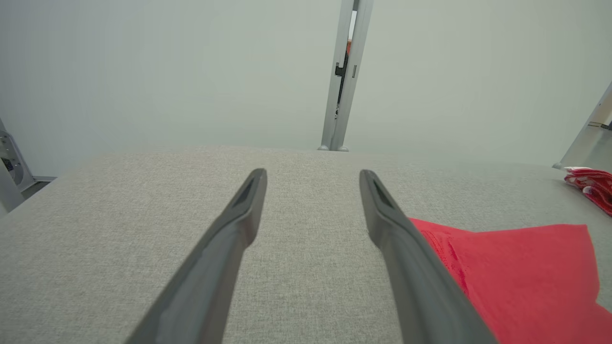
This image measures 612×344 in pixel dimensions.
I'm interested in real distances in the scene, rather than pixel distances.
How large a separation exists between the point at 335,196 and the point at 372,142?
528mm

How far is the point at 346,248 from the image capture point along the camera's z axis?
252 millimetres

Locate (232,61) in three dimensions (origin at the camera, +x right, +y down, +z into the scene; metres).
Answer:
(-0.202, -0.285, 0.641)

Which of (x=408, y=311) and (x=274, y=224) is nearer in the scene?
(x=408, y=311)

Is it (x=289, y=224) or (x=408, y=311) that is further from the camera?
(x=289, y=224)

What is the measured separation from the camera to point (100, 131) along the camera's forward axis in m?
0.703

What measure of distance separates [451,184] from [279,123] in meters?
0.509

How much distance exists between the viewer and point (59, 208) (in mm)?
270

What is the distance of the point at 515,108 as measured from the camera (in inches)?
30.86

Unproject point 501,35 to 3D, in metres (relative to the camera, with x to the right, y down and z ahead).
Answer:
(0.579, -0.382, 0.661)

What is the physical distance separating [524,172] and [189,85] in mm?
863

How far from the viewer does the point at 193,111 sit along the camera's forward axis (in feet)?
2.297

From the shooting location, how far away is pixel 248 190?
0.303ft

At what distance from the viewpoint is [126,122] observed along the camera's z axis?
69.7cm

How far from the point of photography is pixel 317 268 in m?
0.228

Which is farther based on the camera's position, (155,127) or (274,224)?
(155,127)

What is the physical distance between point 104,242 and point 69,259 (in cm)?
3.1

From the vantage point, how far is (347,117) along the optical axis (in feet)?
2.474

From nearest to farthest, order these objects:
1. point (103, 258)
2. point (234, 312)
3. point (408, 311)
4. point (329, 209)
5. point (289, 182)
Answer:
point (408, 311), point (234, 312), point (103, 258), point (329, 209), point (289, 182)

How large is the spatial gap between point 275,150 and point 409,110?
53.0 cm

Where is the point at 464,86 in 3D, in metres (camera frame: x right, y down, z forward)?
(0.510, -0.249, 0.732)

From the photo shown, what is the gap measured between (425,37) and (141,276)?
806 millimetres

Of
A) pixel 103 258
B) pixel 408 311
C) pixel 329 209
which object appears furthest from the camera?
pixel 329 209
